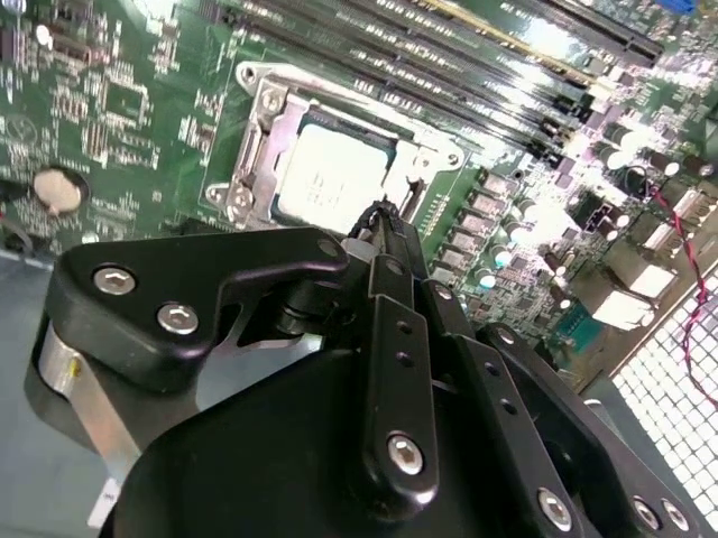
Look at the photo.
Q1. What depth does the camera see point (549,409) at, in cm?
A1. 10.4 centimeters.

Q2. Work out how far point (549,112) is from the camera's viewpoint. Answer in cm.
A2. 18.8 centimeters.

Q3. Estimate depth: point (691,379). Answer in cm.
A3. 18.4 centimeters.

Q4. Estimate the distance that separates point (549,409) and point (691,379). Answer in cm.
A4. 12.5 centimeters.

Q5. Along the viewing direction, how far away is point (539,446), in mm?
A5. 79 millimeters.

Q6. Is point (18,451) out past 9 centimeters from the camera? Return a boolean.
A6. True

